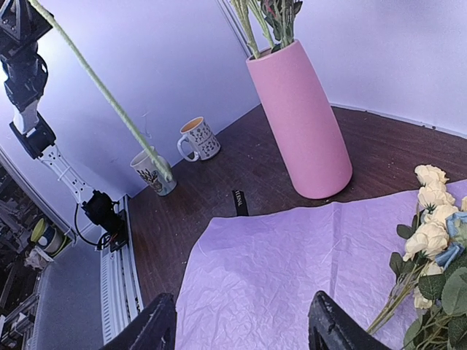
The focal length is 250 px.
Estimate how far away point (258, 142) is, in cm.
72.4
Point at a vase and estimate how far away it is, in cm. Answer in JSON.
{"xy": [302, 120], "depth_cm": 35.0}
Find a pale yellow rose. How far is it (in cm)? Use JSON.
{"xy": [428, 174], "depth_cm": 31.0}
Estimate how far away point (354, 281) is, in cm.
29.3
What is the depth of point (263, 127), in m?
0.791
